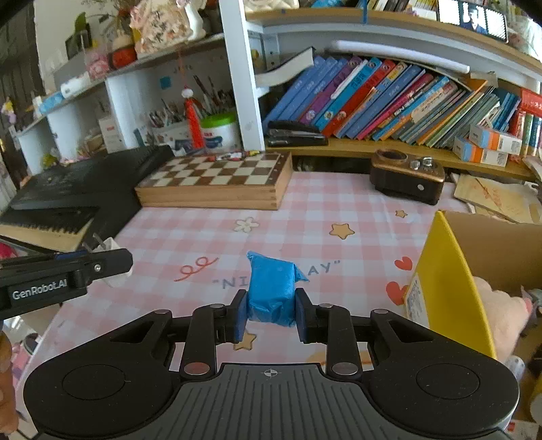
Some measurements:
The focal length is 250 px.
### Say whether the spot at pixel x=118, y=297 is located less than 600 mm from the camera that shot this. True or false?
true

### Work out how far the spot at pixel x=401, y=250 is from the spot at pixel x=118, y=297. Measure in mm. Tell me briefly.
388 mm or so.

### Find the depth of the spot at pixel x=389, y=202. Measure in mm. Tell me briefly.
About 392 mm from the camera.

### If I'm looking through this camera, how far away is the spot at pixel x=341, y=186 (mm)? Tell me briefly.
445 mm from the camera.

